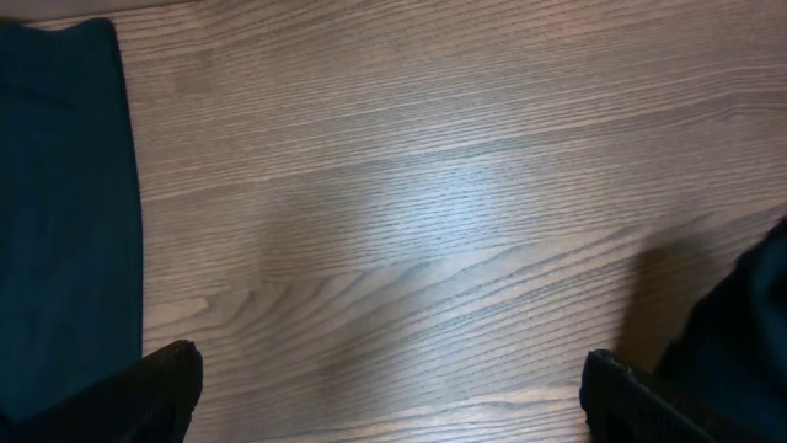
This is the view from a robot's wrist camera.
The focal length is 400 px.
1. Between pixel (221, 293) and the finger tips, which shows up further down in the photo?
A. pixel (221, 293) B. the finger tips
B.
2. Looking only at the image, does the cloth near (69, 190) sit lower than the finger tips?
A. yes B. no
B.
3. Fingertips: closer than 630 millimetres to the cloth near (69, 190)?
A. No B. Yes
B.
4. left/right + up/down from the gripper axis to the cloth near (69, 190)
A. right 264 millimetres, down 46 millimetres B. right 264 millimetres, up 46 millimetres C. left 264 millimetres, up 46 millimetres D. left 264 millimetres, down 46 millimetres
D.
